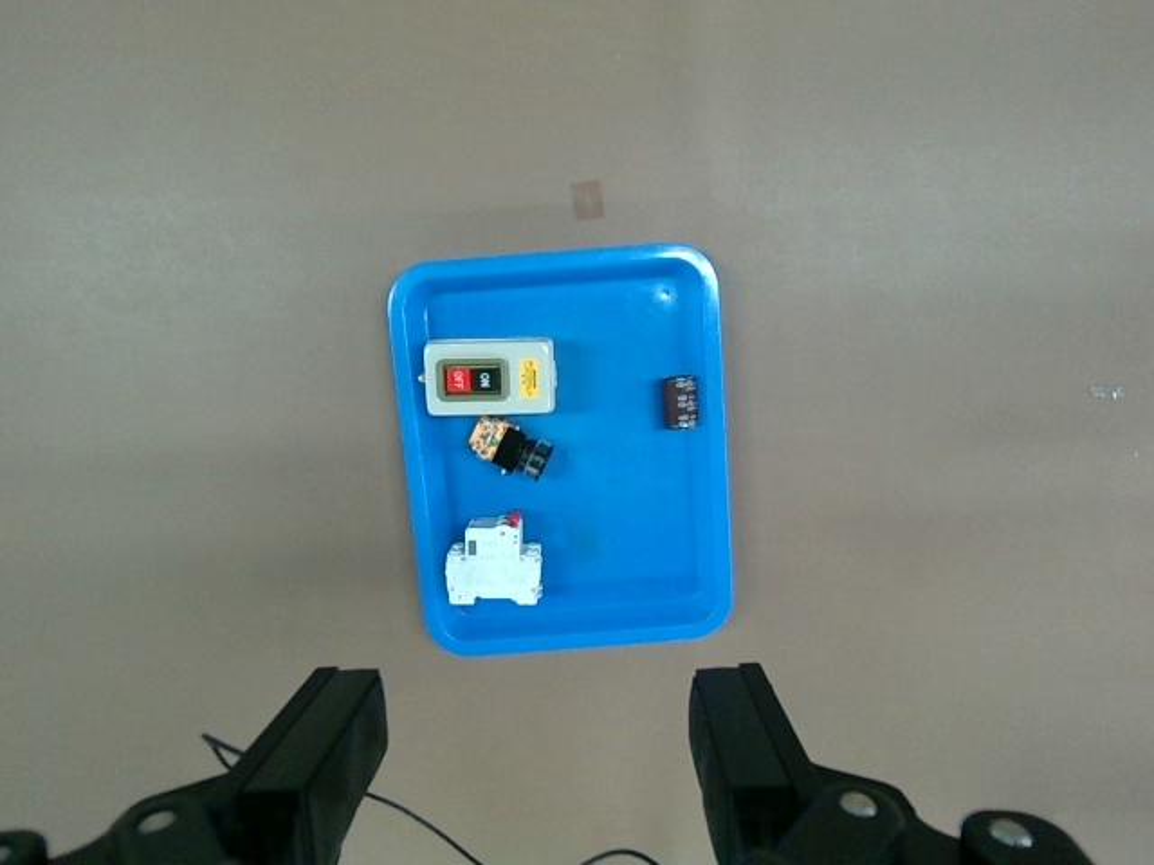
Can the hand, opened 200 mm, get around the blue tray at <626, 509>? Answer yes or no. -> no
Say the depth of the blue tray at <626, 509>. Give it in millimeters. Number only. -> 606
